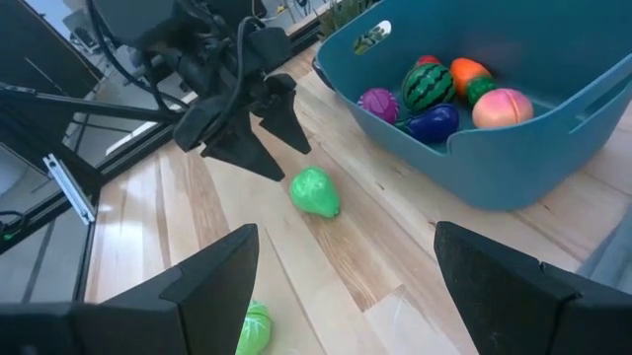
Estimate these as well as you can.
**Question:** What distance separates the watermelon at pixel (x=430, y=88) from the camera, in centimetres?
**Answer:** 36.3

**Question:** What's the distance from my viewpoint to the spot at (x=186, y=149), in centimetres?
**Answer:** 28.5

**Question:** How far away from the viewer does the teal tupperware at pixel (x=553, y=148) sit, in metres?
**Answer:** 0.220

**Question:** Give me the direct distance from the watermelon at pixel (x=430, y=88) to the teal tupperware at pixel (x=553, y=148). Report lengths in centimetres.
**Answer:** 16.9

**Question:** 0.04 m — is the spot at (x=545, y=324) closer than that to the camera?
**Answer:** no

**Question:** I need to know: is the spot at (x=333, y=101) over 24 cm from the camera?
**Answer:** yes

